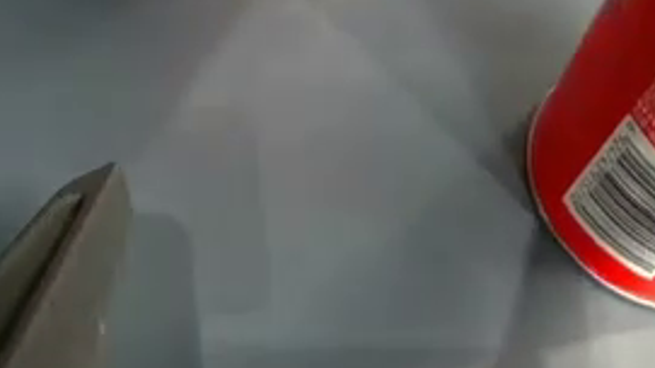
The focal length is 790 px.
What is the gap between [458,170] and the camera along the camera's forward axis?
0.177 m

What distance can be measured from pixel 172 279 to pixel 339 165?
0.143 feet

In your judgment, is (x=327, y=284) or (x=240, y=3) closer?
(x=327, y=284)

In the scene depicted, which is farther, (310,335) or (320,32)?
(320,32)

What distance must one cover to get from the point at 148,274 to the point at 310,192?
0.038 m

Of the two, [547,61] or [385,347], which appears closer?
[385,347]

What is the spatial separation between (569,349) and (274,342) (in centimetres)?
6.1

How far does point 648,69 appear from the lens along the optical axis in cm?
12.7

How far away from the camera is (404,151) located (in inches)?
7.05

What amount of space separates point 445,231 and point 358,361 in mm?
35

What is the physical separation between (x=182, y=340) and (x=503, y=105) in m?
0.091

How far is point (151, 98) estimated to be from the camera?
0.182 m

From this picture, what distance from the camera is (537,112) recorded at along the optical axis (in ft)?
0.582

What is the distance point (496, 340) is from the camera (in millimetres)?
160

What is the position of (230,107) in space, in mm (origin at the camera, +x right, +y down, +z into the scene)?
(-22, -17, 182)

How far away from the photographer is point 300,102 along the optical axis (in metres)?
0.183

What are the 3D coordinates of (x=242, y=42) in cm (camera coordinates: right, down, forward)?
(-2.0, -3.3, 19.0)

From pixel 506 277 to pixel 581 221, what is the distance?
20 mm

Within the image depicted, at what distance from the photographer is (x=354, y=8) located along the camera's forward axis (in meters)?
0.197

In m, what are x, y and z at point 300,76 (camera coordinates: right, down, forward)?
(-0.006, -0.025, 0.187)

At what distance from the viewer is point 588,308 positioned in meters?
0.164
